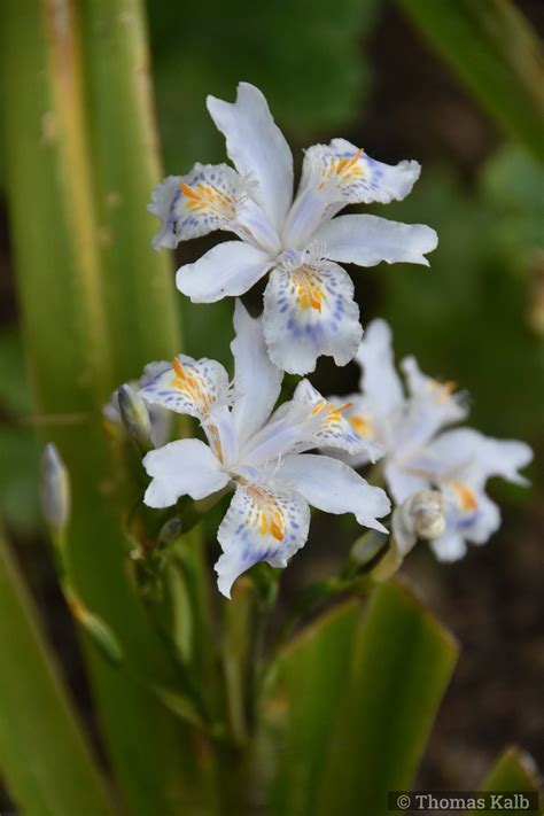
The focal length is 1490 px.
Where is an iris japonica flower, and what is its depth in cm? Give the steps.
Position in the image: (288, 230)
Edge pixels: (208, 108), (362, 331)
Span in pixels = √((362 - 208)² + (331 - 108)²) = 271 px
Actual span ≈ 5.0 cm
Distance = focal length × actual span / span in pixels = 1490 × 5.0 / 271 = 27.5 cm
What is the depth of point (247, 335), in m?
0.277
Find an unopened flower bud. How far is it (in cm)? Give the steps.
Position in the image: (54, 490)
Edge pixels: (51, 444), (57, 534)
Span in pixels = √((57 - 51)² + (534 - 444)²) = 90 px
Actual span ≈ 1.8 cm
Distance = focal length × actual span / span in pixels = 1490 × 1.8 / 90 = 29.8 cm
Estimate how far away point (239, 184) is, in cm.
27.7
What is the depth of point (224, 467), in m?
0.277
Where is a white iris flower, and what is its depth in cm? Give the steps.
Position in the image: (256, 453)
Edge pixels: (178, 357), (378, 529)
Span in pixels = √((378 - 178)² + (529 - 357)²) = 264 px
Actual span ≈ 4.8 cm
Distance = focal length × actual span / span in pixels = 1490 × 4.8 / 264 = 27.1 cm
